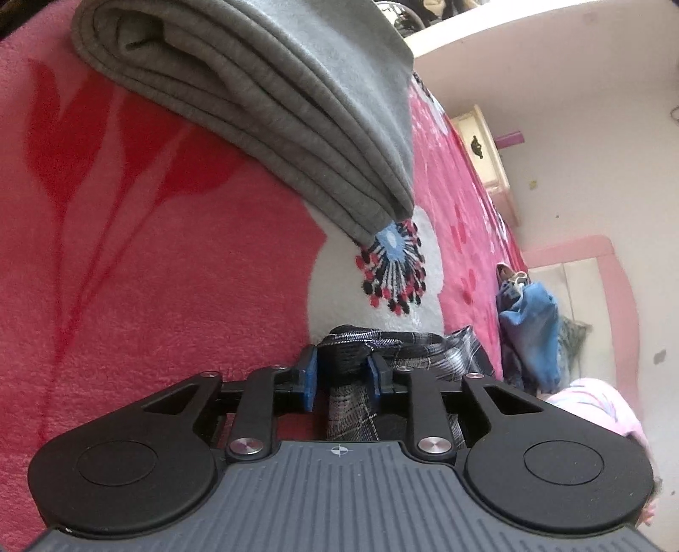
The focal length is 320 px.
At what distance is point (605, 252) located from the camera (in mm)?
1132

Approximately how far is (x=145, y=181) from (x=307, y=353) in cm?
10.2

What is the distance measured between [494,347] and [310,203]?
506 mm

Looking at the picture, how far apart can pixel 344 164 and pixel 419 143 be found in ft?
0.963

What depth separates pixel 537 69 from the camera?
3.904ft

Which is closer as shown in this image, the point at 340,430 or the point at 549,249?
the point at 340,430

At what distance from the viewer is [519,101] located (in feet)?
4.565

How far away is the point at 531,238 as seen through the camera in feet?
4.810

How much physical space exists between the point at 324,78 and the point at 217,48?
0.175 ft

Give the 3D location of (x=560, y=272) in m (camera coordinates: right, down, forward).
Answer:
(1.034, -0.025, 1.243)

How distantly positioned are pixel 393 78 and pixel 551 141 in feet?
6.137

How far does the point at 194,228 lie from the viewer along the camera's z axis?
0.394 feet

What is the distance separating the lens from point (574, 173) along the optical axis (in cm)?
136.7

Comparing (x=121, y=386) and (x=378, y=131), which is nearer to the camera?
(x=121, y=386)

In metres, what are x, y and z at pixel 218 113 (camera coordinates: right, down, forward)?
(-0.058, -0.078, 0.127)

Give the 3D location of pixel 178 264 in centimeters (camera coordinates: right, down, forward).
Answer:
(-6.3, -0.5, 11.1)

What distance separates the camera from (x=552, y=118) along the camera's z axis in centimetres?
141.9

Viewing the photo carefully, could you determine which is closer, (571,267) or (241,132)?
(241,132)

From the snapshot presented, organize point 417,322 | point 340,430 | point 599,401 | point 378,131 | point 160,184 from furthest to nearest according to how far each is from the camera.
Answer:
1. point 599,401
2. point 417,322
3. point 378,131
4. point 340,430
5. point 160,184

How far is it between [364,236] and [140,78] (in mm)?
169

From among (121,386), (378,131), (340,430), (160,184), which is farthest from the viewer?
(378,131)

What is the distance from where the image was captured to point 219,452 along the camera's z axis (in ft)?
0.196

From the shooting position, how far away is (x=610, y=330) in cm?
100.4
